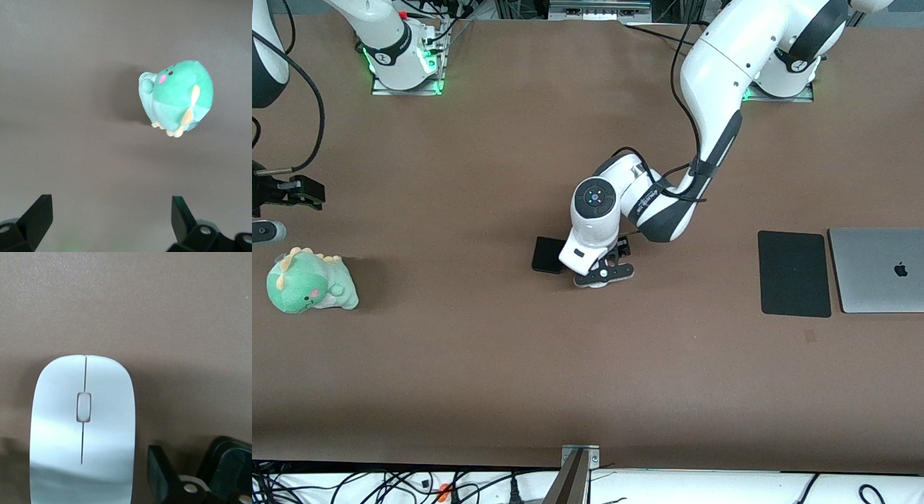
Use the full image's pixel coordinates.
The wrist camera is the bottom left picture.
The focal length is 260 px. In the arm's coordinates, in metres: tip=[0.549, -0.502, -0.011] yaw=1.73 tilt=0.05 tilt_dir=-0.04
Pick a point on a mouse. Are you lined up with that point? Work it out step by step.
Mouse: at (82, 424)
Going straight down, the gripper lands at: (73, 451)
Gap right in the picture ~ 0.007 m
Gap up in the picture ~ 0.026 m
Picture right, in the arm's axes = (cos(yaw), sin(yaw)) = (cos(1.73), sin(1.73)) = (-0.159, 0.987)
Picture up, in the arm's axes = (-sin(yaw), cos(yaw)) = (-0.987, -0.159)
Move = gap right * picture right + gap up * picture up = 0.007 * (-0.159, 0.987) + 0.026 * (-0.987, -0.159) = (-0.027, 0.003) m
New position = tip + move = (0.549, -0.502) + (-0.027, 0.003) = (0.522, -0.499) m
Distance to move = sqrt((-0.027)**2 + 0.003**2) = 0.027 m
Lined up (within 0.02 m)? 0.027 >= 0.02, so no
